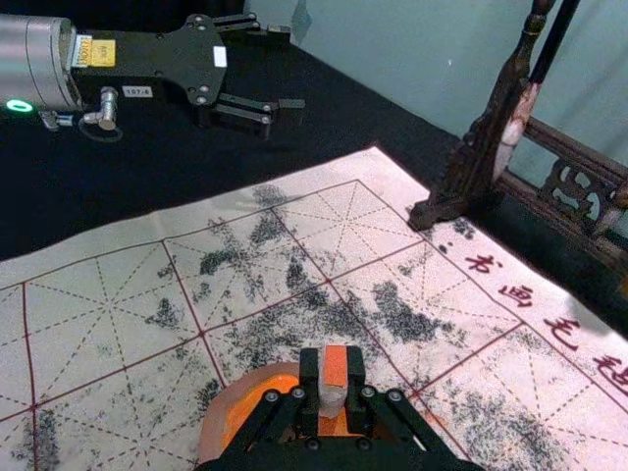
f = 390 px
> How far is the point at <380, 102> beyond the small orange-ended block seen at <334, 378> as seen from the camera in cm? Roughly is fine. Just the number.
38
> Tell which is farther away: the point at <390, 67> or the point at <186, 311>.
point at <390, 67>
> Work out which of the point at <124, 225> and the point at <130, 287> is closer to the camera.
point at <130, 287>
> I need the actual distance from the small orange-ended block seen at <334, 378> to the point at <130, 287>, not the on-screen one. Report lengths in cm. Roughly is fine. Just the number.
19
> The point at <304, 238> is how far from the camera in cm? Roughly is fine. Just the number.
32
